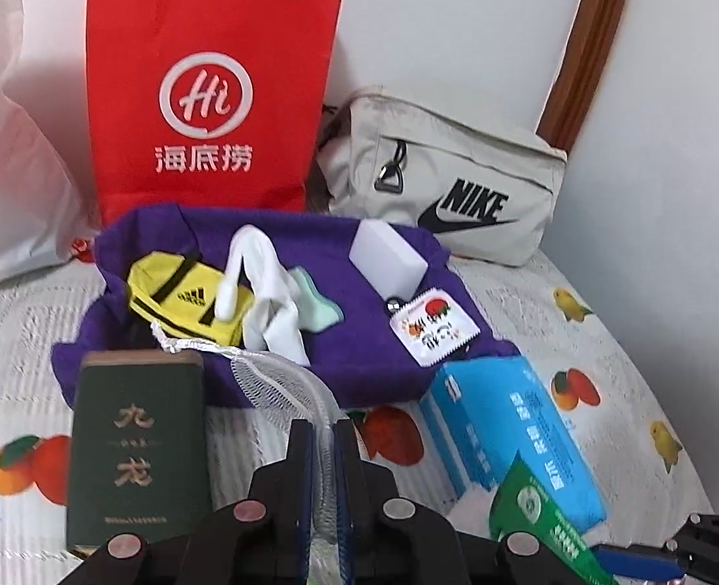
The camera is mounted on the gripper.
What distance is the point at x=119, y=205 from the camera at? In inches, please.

14.1 in

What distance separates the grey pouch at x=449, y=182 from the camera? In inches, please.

17.8 in

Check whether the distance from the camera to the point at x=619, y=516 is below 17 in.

Yes

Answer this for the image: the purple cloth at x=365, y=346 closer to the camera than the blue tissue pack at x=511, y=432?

No

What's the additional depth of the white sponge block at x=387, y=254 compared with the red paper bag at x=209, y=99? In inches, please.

2.8 in

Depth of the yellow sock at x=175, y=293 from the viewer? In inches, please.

12.0 in

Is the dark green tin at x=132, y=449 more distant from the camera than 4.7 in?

Yes

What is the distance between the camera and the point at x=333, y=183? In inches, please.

18.8 in

